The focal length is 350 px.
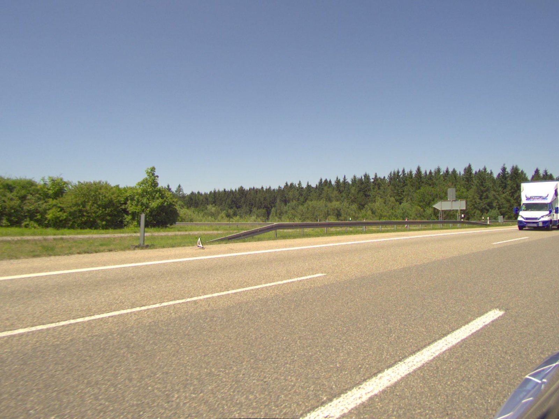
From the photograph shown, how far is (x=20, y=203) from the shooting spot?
2418cm

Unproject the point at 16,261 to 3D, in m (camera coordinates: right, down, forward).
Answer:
(-7.17, 1.37, 9.04)

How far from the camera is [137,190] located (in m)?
25.0

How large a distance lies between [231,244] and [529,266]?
30.8 ft

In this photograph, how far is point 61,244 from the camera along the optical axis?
1323cm

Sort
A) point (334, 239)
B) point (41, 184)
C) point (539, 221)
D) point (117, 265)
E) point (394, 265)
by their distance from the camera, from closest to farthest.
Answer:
point (117, 265)
point (394, 265)
point (334, 239)
point (41, 184)
point (539, 221)

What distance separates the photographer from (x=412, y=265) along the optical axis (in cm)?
906

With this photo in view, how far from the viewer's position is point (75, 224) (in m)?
24.8

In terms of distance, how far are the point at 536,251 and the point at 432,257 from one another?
4.73 m

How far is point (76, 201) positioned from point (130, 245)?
1402 cm

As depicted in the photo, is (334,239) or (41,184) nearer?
(334,239)

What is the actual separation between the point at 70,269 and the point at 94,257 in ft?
6.75

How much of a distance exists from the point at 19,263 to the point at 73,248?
12.4 feet

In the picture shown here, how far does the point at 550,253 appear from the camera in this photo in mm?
12112

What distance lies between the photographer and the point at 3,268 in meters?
7.93

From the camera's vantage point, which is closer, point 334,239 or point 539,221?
point 334,239

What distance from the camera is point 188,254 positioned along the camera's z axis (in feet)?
35.7

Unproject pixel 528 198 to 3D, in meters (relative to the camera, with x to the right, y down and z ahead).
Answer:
(19.90, -0.85, 29.15)

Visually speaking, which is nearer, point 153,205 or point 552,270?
point 552,270

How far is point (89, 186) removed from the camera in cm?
2488

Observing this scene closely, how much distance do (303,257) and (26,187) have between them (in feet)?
81.0

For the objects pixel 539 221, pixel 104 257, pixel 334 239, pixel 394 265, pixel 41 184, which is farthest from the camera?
pixel 539 221

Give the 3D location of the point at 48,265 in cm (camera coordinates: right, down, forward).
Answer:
(-587, 137, 847)
